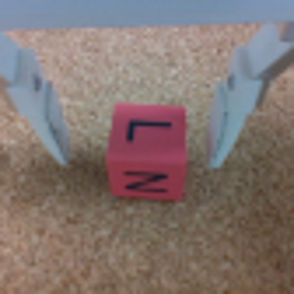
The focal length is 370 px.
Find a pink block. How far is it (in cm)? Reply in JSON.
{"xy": [145, 159], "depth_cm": 15.7}
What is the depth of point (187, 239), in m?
0.171
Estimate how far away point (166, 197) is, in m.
0.181
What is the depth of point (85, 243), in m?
0.169
